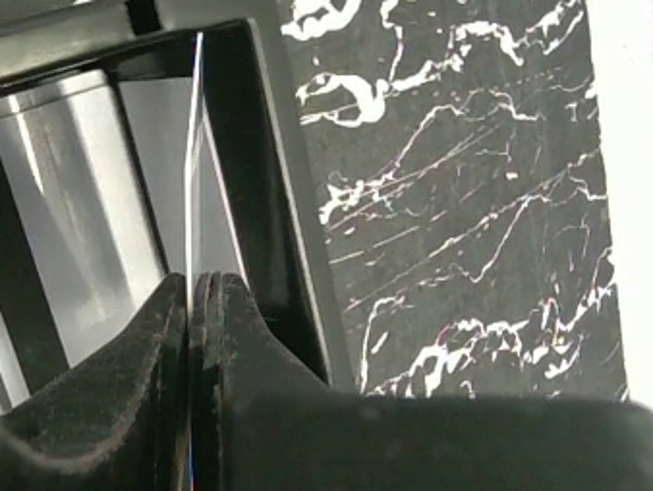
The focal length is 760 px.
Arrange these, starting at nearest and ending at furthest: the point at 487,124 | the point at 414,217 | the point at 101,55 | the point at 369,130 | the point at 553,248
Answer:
1. the point at 101,55
2. the point at 369,130
3. the point at 414,217
4. the point at 487,124
5. the point at 553,248

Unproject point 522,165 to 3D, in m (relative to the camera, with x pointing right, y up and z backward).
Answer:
(0.095, 0.040, -0.382)

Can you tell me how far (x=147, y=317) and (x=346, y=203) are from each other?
192mm

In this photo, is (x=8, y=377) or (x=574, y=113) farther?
(x=574, y=113)

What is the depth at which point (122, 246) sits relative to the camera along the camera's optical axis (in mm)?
208

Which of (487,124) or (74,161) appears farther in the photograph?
(487,124)

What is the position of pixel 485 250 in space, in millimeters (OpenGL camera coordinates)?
(74, -2, -369)

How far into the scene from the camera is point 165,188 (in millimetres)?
202

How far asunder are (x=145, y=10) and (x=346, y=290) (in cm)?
18.2

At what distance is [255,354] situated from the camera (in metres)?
0.098

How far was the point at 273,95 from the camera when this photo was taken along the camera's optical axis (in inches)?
6.43

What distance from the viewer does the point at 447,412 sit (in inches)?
1.39

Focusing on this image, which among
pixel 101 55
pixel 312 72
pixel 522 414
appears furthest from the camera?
pixel 312 72

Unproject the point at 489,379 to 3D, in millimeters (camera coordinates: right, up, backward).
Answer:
(78, -65, -384)

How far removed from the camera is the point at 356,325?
311 mm

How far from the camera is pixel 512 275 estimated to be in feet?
1.271

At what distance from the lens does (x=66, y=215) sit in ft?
0.641

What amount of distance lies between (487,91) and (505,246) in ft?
0.249

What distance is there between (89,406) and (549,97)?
0.356 m

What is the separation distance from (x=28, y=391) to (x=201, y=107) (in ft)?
0.291

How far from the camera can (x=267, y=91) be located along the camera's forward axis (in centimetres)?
16.2

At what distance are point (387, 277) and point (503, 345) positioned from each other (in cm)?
9.8

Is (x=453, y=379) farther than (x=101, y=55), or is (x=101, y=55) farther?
(x=453, y=379)
